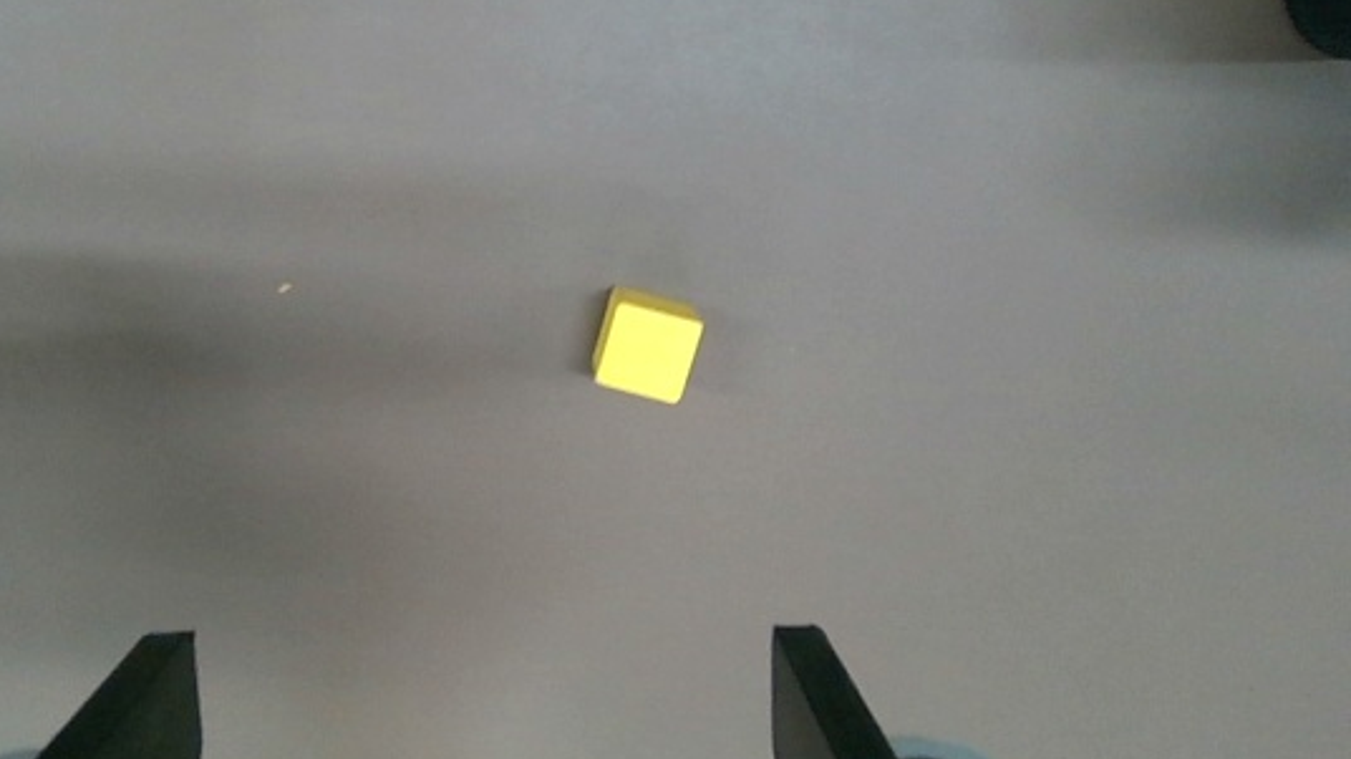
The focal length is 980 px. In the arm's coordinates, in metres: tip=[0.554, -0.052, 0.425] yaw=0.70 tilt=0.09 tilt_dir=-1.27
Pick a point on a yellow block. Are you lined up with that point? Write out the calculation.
Yellow block: at (646, 346)
Spot straight below the gripper: (549, 251)
Error right in the image ≈ 0.056 m
Error up in the image ≈ -0.047 m
Image right, in the arm's axes = (cos(yaw), sin(yaw)) = (cos(0.70), sin(0.70)) = (0.765, 0.644)
Image up, in the arm's axes = (-sin(yaw), cos(yaw)) = (-0.644, 0.765)
Move = error right * image right + error up * image up = 0.056 * (0.765, 0.644) + (-0.047) * (-0.644, 0.765) = (0.073, 0.000) m
Goal = tip + move = (0.554, -0.052) + (0.073, 0.000) = (0.627, -0.052) m
Distance to move = sqrt(0.073^2 + 0.000^2) = 0.073 m
Lined up (within 0.02 m)? 0.073 >= 0.02, so no
